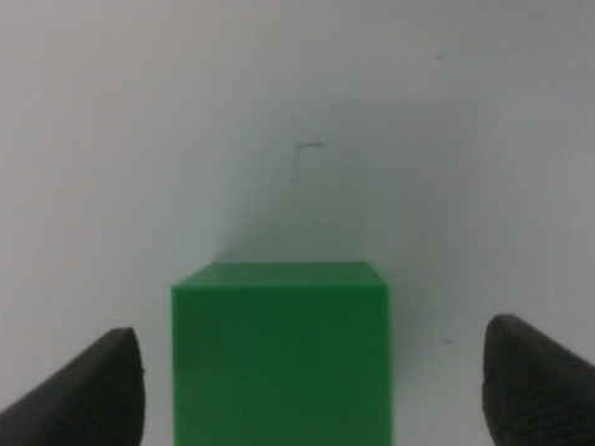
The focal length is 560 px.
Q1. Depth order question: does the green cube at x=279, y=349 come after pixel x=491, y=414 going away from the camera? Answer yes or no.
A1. Yes

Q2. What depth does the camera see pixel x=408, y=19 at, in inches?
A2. 7.0 inches, roughly.

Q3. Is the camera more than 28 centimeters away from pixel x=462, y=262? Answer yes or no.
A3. No

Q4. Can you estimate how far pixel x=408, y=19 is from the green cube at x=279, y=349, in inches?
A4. Straight line: 4.3 inches.

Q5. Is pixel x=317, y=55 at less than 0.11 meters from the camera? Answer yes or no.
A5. No

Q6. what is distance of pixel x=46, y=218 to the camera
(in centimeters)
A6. Approximately 17.7 centimeters.

